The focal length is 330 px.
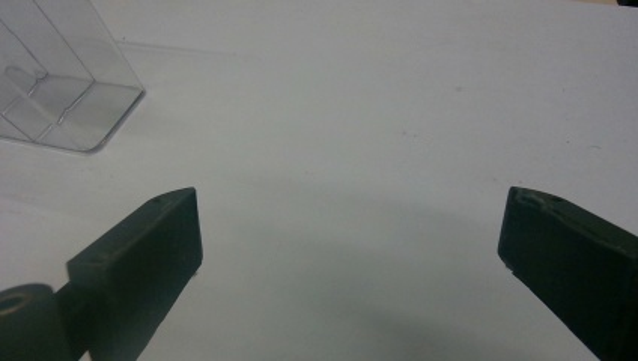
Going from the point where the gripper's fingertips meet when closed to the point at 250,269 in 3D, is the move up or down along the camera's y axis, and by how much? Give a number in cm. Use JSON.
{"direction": "down", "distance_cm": 3.4}

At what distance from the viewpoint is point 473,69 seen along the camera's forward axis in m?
0.216

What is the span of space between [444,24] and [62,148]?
0.273m

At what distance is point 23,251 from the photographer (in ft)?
0.525

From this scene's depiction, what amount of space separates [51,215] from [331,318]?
6.12 inches

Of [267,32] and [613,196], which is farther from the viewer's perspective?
[267,32]

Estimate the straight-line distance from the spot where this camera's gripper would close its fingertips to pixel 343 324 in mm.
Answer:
56

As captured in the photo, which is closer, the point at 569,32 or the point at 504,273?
the point at 504,273

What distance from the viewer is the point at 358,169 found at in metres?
0.176

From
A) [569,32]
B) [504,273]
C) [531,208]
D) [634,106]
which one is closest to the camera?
[531,208]

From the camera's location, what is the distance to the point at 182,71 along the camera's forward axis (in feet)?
0.770

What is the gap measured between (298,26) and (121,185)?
17.5cm

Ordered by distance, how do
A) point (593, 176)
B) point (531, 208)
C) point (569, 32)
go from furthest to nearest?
point (569, 32) → point (593, 176) → point (531, 208)

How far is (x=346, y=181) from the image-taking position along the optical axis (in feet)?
0.563

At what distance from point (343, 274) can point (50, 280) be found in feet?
0.443

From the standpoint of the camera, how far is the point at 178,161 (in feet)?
0.613

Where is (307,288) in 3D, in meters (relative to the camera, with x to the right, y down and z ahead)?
(-0.005, 0.047, 0.141)

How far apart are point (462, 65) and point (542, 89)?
5.0 centimetres

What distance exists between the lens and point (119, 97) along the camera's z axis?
8.56 inches

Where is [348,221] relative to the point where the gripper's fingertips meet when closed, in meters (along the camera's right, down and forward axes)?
(0.006, 0.014, 0.046)

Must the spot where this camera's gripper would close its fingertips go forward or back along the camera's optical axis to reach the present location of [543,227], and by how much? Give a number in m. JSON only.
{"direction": "back", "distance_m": 0.036}

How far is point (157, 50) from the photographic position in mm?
253

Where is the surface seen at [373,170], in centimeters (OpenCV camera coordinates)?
(3.0, -0.5, 17.5)

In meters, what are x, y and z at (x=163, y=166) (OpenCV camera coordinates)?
(-0.088, -0.008, 0.186)

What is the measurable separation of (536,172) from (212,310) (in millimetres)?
171

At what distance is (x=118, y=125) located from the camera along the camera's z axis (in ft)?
0.679

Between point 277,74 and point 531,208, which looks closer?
point 531,208
